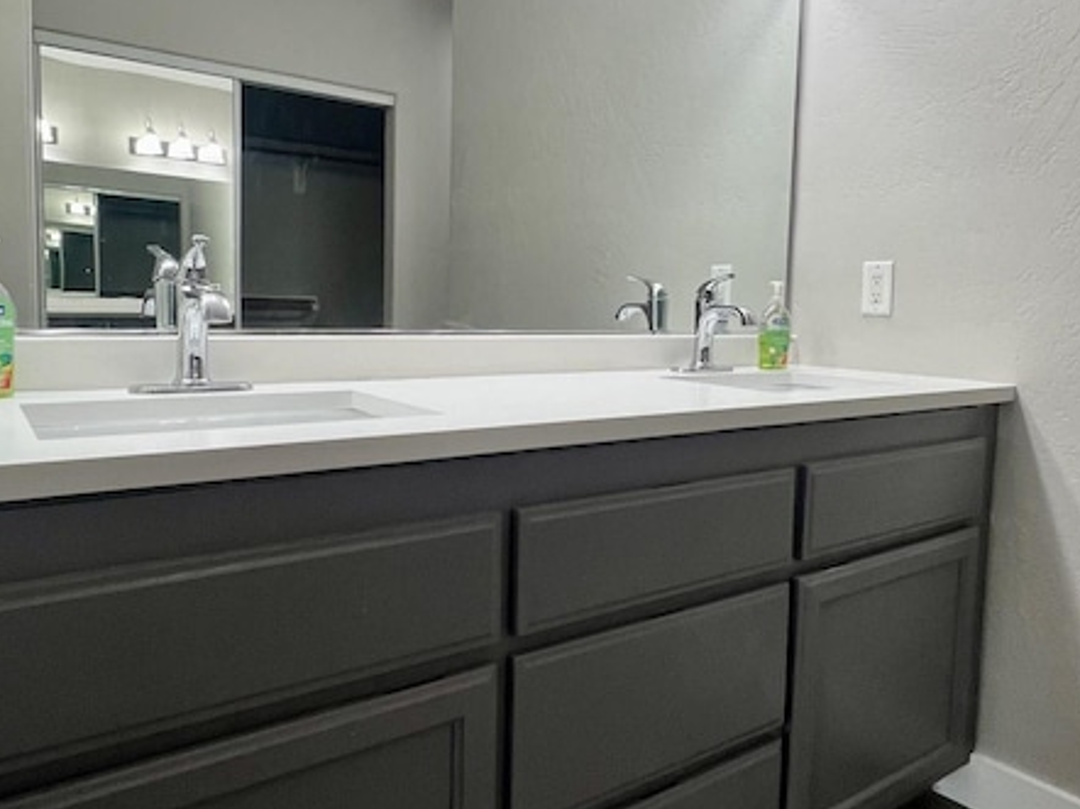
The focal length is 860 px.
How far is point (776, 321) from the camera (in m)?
1.900
